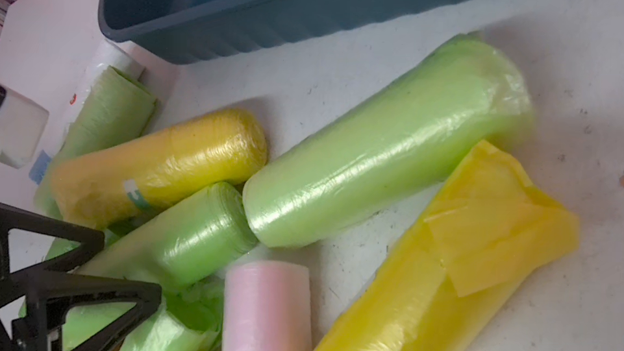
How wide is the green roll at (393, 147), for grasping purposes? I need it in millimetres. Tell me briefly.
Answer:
The green roll at (393, 147) measures 51 millimetres across.
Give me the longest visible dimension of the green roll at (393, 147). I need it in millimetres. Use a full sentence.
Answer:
The physical length of the green roll at (393, 147) comes to roughly 154 millimetres.
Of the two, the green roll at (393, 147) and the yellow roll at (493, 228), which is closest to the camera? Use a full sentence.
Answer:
Between the green roll at (393, 147) and the yellow roll at (493, 228), the lens is nearest to the yellow roll.
